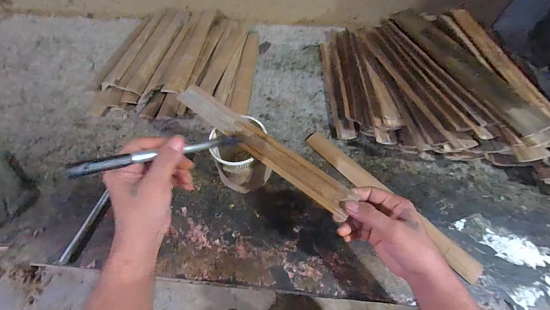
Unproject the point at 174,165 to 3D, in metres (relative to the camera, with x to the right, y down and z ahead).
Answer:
(-0.118, 0.012, 0.272)

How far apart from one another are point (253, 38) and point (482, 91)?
57.7 cm

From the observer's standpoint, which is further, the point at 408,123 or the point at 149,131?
the point at 149,131

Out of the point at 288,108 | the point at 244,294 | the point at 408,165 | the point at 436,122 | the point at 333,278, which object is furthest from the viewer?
the point at 244,294

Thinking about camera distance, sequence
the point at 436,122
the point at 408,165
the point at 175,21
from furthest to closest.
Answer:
the point at 175,21 → the point at 408,165 → the point at 436,122

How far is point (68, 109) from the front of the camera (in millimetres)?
559

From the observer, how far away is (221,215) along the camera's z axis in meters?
0.427

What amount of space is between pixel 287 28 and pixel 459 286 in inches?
29.46

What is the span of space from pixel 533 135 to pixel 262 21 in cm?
71.2

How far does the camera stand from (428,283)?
0.868 ft

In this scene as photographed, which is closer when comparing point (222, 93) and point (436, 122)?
point (436, 122)

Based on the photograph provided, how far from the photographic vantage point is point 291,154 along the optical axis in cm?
35.1

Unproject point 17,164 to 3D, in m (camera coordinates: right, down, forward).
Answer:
(-0.523, 0.019, 0.471)

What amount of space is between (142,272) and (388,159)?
469 millimetres

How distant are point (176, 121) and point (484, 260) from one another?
0.650 meters

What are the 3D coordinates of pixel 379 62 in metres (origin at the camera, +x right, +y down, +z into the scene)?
(0.237, -0.210, 0.526)

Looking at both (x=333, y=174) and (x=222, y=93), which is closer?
(x=333, y=174)

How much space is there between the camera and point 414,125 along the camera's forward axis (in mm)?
439

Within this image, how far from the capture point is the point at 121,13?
774mm

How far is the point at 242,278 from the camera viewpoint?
14.69 inches

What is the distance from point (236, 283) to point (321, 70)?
54.4 cm

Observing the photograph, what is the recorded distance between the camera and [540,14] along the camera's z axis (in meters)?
0.616

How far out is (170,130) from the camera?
535mm
